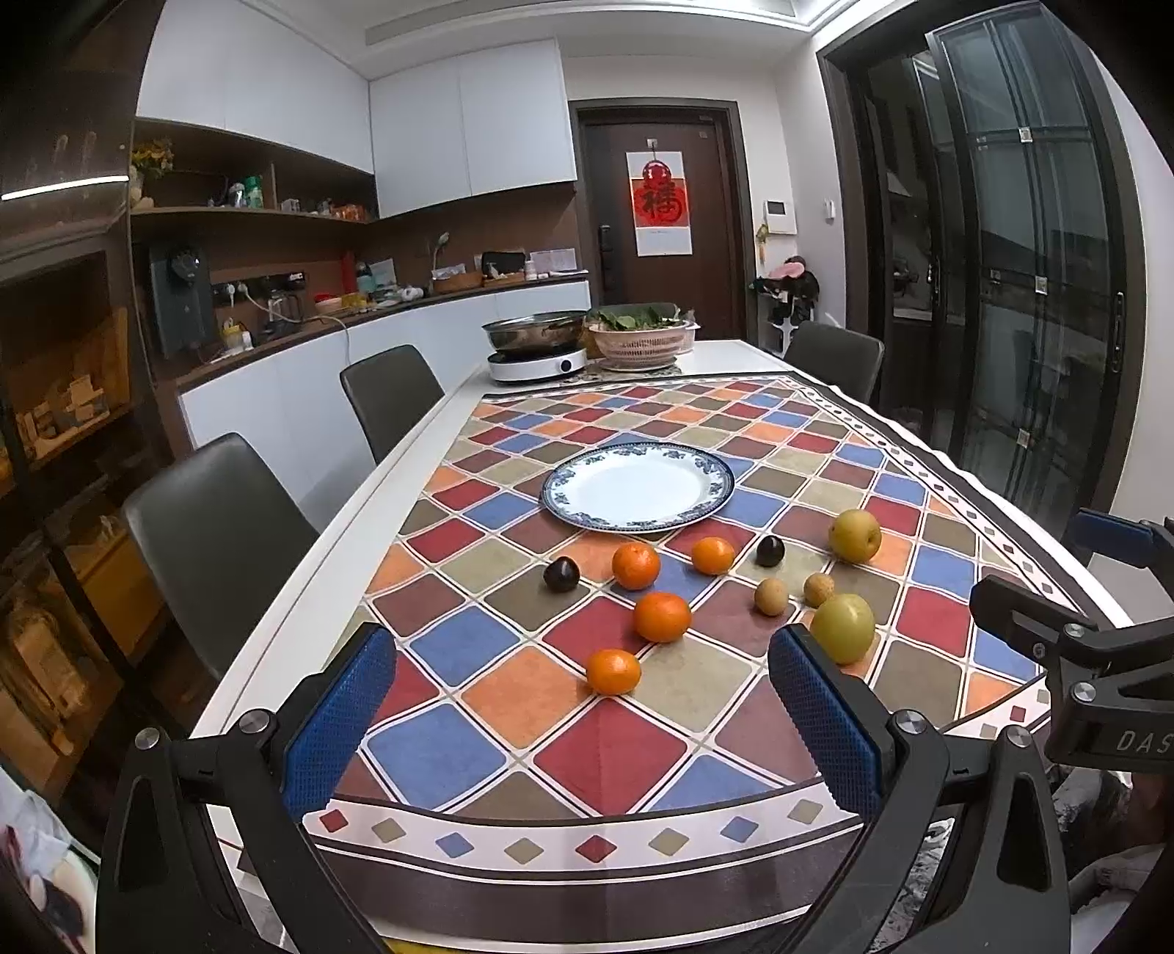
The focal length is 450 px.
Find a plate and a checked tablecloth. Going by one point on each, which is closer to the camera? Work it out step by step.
Plate: pixel (637, 491), depth ~ 51.0 cm
Checked tablecloth: pixel (610, 749), depth ~ 23.8 cm
Comparison: 23.8 < 51.0
Closer to the camera: checked tablecloth
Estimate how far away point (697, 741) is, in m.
0.234
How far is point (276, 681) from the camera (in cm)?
29.1
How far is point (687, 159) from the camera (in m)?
2.052
